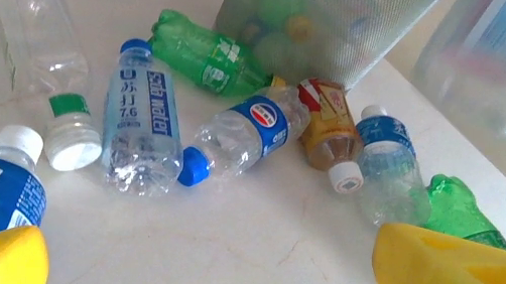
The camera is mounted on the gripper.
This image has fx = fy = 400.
Suppose the blue-capped bottle at pixel <143, 149> is pushed on its left side, camera view. Does it slide toward the blue-labelled bottle at pixel <391, 196>?
yes
Suppose I rotate this shot 90° clockwise to make it portrait. Will the blue-labelled bottle at pixel <391, 196> sit higher or lower in the frame than the blue-capped bottle at pixel <143, 149>?
lower
